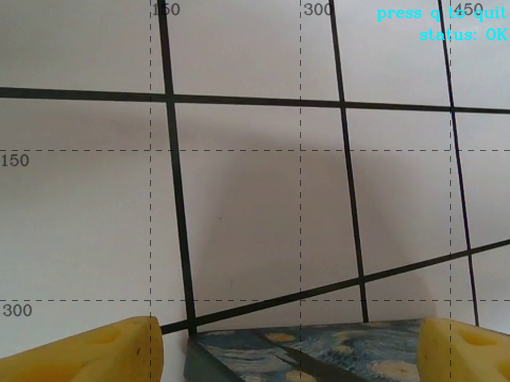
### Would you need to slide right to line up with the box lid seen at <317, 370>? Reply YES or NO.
YES.

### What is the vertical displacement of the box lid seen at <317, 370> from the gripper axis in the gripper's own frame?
Move 0.053 m down.

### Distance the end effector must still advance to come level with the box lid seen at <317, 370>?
0.036 m from the fingertips.

